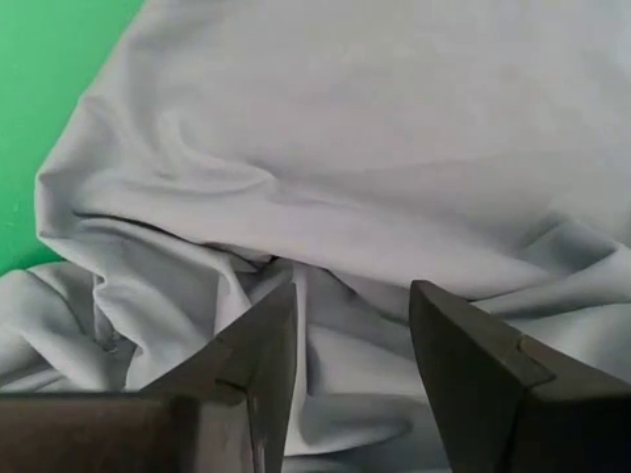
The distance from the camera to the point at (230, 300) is 163 millimeters.
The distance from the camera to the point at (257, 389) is 61 millimeters.
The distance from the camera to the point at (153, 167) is 176 millimeters.
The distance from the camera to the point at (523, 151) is 184 millimeters.
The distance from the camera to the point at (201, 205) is 168 millimeters.
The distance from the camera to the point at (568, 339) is 135 millimeters.
